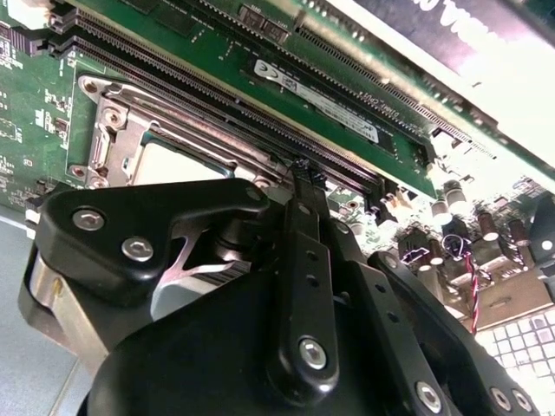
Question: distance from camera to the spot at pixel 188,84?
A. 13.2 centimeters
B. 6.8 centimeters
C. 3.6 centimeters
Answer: A

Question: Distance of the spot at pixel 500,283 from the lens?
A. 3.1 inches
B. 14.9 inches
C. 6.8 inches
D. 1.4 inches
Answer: C

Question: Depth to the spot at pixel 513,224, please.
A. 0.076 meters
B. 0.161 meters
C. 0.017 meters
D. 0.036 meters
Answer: B

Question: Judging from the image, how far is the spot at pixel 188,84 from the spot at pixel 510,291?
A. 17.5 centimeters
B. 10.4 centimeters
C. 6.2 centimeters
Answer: A

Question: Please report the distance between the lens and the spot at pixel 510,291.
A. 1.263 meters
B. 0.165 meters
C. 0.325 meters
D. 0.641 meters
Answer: B

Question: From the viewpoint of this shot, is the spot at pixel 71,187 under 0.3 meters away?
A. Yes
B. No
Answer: A

